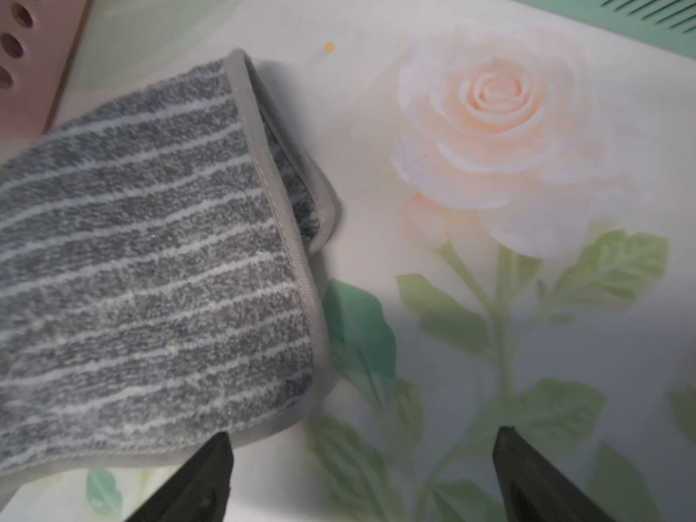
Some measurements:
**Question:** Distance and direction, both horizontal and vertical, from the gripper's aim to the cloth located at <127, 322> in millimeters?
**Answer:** 90 millimetres to the left, then 18 millimetres up

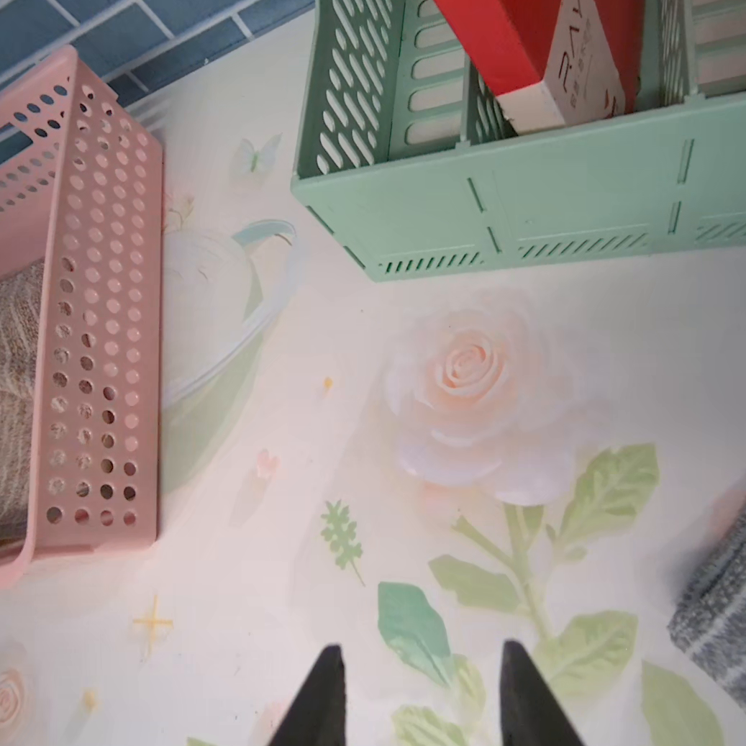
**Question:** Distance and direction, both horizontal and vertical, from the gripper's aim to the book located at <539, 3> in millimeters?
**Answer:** 44 millimetres to the right, then 122 millimetres up

